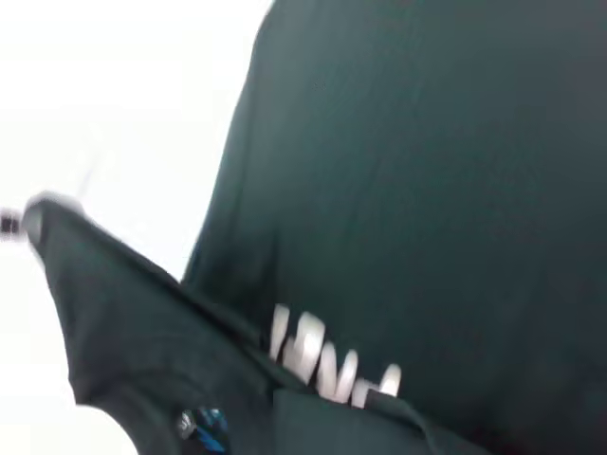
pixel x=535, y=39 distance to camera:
36 centimetres
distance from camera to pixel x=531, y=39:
36 centimetres
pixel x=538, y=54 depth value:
35 centimetres
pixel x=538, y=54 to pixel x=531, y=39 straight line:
1 centimetre
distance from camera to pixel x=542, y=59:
35 centimetres
